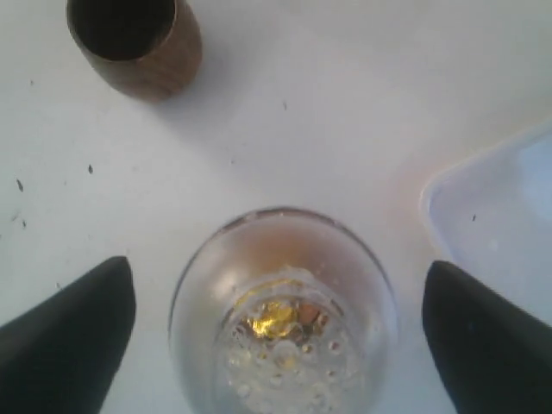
- wrist-cam TCP alignment to the wooden cup at x=133, y=29: Left 9.4 cm and up 7.3 cm.
- gripper advance to level with the wooden cup at x=133, y=29: 20.5 cm.
